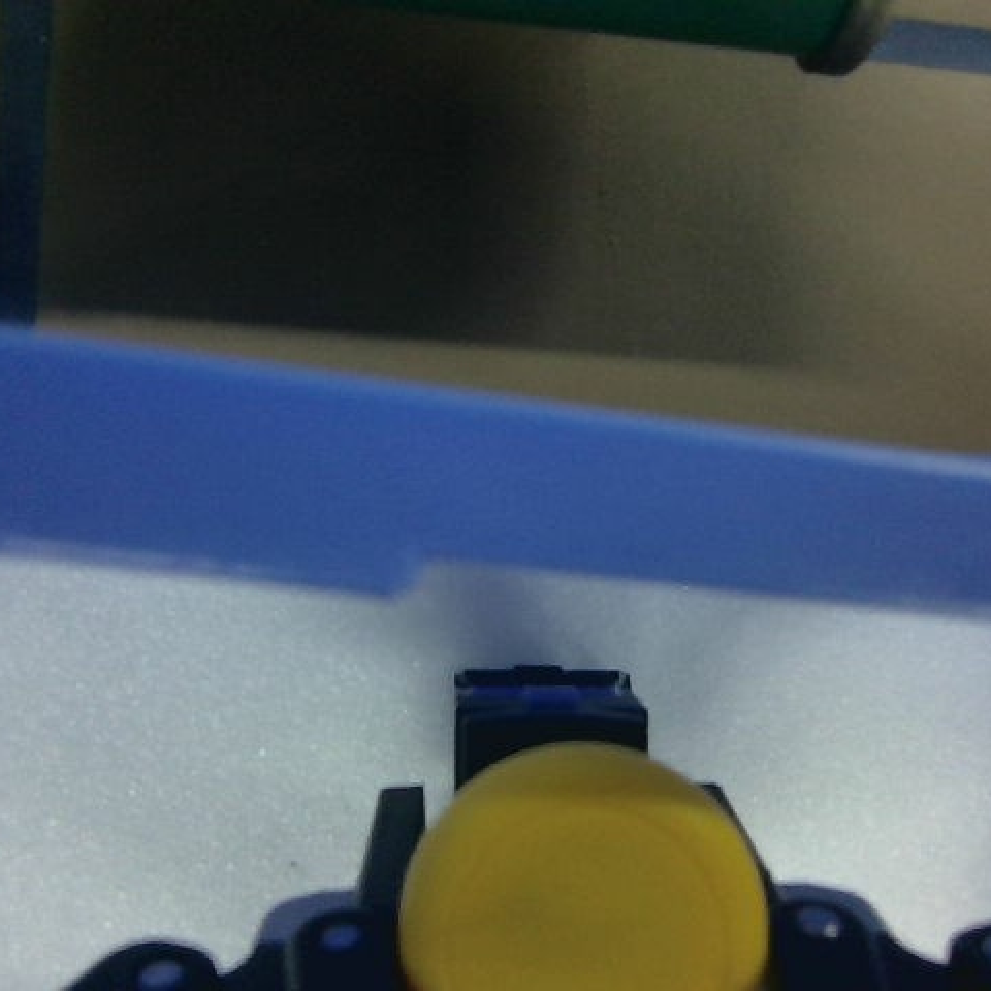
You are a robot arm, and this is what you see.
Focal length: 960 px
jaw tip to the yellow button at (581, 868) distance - 5 cm
